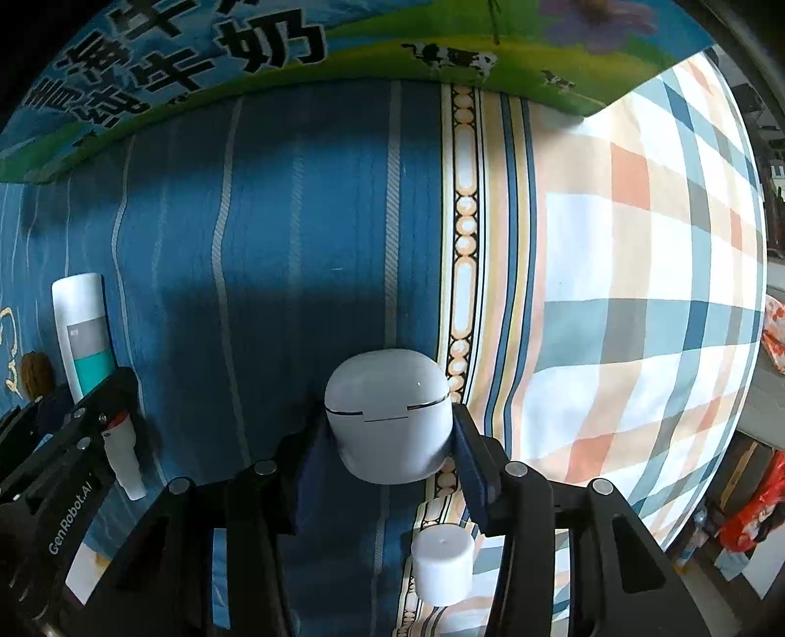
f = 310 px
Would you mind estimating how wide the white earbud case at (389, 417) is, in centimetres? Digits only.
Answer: 4.1
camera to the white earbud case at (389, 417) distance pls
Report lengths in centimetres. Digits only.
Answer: 9.4
